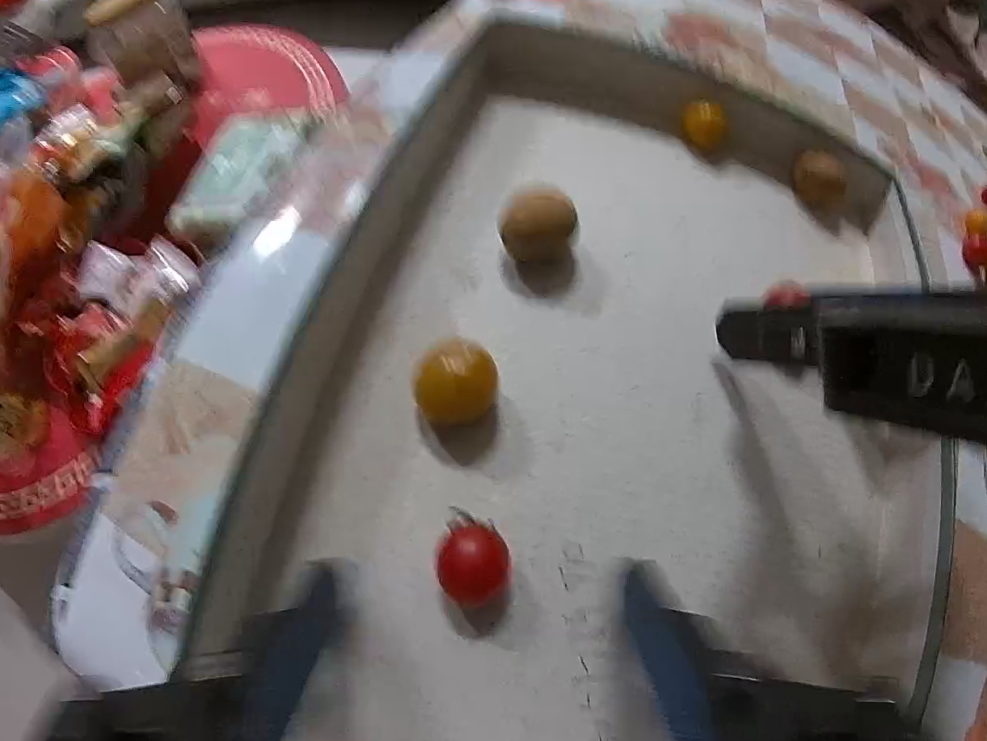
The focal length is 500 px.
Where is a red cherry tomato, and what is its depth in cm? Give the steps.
Location: (472, 561)
Edge pixels: (458, 602), (488, 524)
Size in pixels = sqrt((488 - 458)**2 + (602 - 524)**2) = 84 px
Real size ~ 2.1 cm
Depth = focal length * real size / size in pixels = 500 * 2.1 / 84 = 12.5 cm
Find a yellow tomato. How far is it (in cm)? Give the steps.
Location: (454, 383)
Edge pixels: (455, 338), (455, 424)
Size in pixels = 424 - 338 = 86 px
Real size ~ 2.3 cm
Depth = focal length * real size / size in pixels = 500 * 2.3 / 86 = 13.4 cm
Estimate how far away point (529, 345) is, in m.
0.150
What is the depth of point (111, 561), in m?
0.133
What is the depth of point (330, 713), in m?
0.120
